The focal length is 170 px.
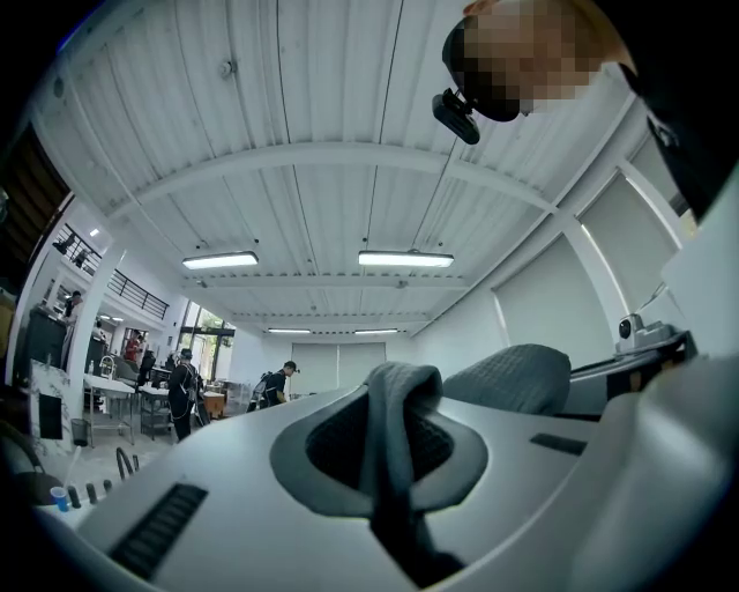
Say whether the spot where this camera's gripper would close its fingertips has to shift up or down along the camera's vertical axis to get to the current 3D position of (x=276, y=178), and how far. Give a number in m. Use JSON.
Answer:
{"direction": "up", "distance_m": 1.161}

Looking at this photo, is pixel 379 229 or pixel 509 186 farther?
pixel 379 229

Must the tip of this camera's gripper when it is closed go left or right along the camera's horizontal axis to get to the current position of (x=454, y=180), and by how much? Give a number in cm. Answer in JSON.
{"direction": "right", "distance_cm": 79.6}

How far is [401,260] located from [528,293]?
2.03 meters

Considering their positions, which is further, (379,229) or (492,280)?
(492,280)

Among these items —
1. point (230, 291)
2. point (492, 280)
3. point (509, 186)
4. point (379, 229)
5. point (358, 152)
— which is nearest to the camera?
point (358, 152)

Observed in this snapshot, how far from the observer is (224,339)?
189.21 inches

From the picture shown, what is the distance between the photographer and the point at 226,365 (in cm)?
452.4

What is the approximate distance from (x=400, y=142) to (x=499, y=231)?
1785mm

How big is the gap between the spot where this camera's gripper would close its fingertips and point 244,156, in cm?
178.5

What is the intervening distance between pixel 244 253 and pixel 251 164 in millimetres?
1065

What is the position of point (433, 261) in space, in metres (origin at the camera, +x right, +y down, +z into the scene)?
(0.752, -0.433, 2.057)

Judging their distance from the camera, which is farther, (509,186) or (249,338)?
(249,338)

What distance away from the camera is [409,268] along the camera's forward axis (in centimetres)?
278.8

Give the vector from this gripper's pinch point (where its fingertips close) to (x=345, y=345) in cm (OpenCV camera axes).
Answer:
(-81.0, 140.1, 501.8)

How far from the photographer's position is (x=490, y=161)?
3.971 feet

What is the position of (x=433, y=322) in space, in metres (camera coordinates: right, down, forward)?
(1.727, 0.706, 4.749)

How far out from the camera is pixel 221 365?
14.672 feet

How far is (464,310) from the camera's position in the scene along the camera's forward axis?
3471 millimetres

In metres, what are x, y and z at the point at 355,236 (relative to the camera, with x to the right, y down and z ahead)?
(-0.216, -0.758, 2.106)

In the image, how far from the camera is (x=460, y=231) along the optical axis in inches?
80.82

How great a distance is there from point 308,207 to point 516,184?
7.144 feet

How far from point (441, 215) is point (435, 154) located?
0.74 meters

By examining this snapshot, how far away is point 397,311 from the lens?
174.31 inches

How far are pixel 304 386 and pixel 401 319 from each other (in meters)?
3.41

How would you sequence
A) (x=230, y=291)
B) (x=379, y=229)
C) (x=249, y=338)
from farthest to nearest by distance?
(x=249, y=338) > (x=230, y=291) > (x=379, y=229)

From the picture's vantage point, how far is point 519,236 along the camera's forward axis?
6.101 ft
